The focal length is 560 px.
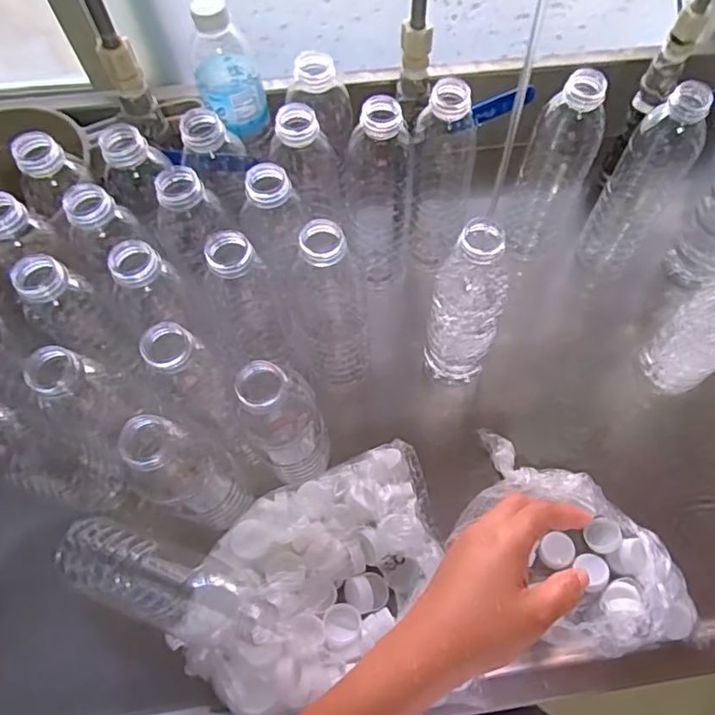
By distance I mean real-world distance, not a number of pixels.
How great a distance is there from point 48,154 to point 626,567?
569 millimetres

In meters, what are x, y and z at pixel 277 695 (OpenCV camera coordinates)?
(-0.059, 0.251, 0.404)

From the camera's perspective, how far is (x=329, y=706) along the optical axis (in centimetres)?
28.7

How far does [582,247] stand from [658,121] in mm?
168

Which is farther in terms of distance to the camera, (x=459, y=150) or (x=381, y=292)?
(x=381, y=292)

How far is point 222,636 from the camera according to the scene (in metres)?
0.411

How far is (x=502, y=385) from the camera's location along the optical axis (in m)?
0.561

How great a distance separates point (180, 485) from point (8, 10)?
23.12 inches

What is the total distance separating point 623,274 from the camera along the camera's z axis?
0.626 m

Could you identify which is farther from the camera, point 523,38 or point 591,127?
point 523,38

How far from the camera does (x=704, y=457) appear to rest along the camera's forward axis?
530mm

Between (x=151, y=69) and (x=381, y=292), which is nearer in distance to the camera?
(x=381, y=292)

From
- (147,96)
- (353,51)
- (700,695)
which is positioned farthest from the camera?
(700,695)

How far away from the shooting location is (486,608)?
0.288 meters

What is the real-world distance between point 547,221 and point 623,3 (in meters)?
0.283

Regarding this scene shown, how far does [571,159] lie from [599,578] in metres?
0.372

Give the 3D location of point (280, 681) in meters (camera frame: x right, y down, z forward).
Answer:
(-0.057, 0.243, 0.409)

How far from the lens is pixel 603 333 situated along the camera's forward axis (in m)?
0.661

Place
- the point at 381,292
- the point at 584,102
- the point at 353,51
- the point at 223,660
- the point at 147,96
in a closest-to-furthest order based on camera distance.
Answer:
1. the point at 223,660
2. the point at 584,102
3. the point at 147,96
4. the point at 381,292
5. the point at 353,51

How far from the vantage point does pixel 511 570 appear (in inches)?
11.73

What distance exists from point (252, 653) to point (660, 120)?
541 mm

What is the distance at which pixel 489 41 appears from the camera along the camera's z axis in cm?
68.1

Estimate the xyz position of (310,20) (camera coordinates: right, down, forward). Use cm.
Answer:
(-4.9, -36.7, 65.1)
